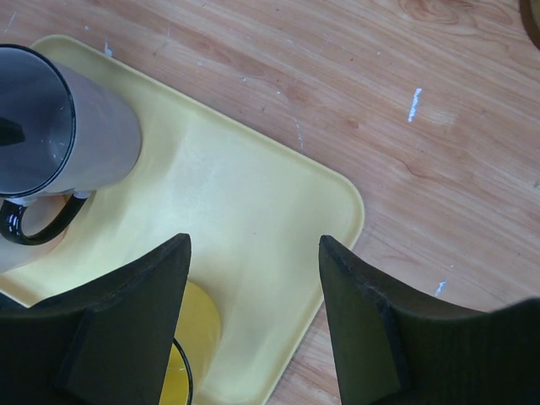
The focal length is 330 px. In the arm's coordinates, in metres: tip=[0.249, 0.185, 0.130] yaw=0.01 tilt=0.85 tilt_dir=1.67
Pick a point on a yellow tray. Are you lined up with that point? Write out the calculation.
Yellow tray: pixel (256, 204)
Spot straight below the gripper: (273, 221)
Error right in the image ≈ -0.014 m
Error up in the image ≈ 0.014 m
Image right, in the arm's axes = (cos(yaw), sin(yaw)) = (cos(0.01), sin(0.01)) = (1.000, 0.010)
Image up, in the arm's axes = (-sin(yaw), cos(yaw)) = (-0.010, 1.000)
Move = error right × image right + error up × image up = -0.014 × (1.000, 0.010) + 0.014 × (-0.010, 1.000) = (-0.014, 0.014) m
Goal = tip + move = (0.249, 0.185) + (-0.014, 0.014) = (0.235, 0.199) m
Distance to move = √((-0.014)² + 0.014²) = 0.01980 m
Lined up (within 0.02 m)? 0.01980 < 0.02, so yes
